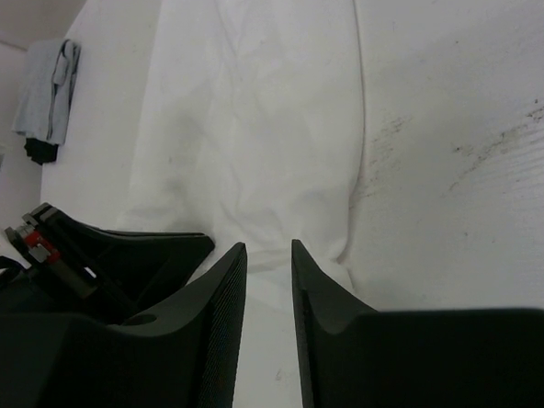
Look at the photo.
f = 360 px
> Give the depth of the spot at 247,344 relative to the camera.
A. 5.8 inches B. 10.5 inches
B
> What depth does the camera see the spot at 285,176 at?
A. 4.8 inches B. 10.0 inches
B
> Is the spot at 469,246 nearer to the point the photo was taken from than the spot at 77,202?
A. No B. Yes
B
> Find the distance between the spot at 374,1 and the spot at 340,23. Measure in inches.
1.0 inches.
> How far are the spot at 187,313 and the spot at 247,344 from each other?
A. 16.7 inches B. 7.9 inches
B
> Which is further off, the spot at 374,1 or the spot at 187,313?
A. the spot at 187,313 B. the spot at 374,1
B
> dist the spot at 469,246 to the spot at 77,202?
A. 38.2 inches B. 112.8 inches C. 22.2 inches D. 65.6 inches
C
